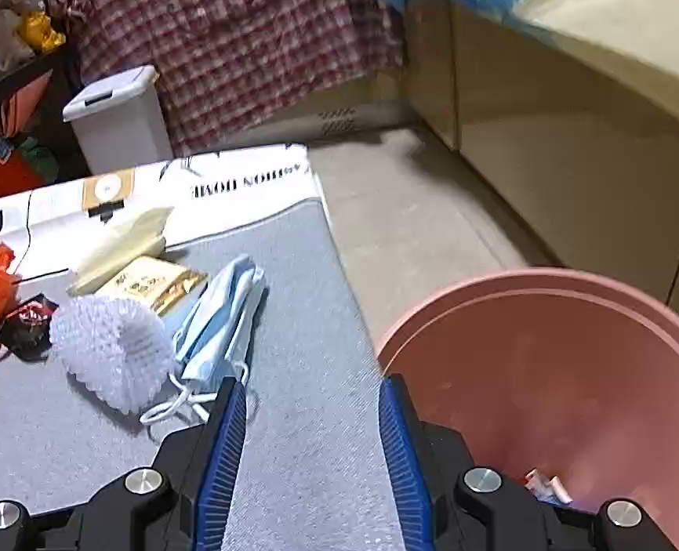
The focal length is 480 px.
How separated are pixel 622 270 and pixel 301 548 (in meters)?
0.471

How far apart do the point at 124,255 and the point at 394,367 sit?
0.214 meters

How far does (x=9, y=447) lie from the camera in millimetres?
228

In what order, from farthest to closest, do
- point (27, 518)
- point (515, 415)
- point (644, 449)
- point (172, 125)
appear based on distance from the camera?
point (172, 125) → point (515, 415) → point (644, 449) → point (27, 518)

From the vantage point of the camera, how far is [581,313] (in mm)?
342

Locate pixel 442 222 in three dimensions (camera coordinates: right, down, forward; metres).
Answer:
(0.201, -0.102, 0.922)

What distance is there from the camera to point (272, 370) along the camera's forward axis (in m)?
0.254

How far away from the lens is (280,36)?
1067mm

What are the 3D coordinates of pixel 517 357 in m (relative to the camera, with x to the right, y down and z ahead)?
(0.148, 0.067, 0.376)

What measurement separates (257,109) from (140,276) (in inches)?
37.70

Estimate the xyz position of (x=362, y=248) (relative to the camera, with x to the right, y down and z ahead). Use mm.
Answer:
(43, -51, 899)

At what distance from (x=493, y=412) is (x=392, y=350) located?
0.152 m

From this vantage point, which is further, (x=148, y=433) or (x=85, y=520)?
(x=148, y=433)

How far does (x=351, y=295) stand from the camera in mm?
286

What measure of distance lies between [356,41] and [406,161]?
320 millimetres

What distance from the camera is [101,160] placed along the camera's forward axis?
37.31 inches

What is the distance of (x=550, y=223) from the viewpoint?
634 millimetres

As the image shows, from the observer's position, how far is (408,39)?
104.8 centimetres

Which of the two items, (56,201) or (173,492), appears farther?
(56,201)

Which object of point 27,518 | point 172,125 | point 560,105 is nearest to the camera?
point 27,518

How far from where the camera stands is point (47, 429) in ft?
0.786

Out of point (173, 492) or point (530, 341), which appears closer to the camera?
point (173, 492)

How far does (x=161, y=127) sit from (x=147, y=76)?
5.53 inches
